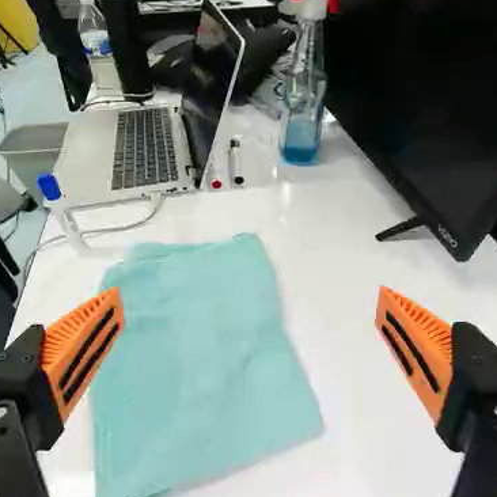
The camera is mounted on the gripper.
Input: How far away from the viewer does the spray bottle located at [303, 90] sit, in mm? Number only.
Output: 492
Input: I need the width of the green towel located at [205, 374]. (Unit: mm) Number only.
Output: 187
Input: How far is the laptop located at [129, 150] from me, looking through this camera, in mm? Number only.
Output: 564
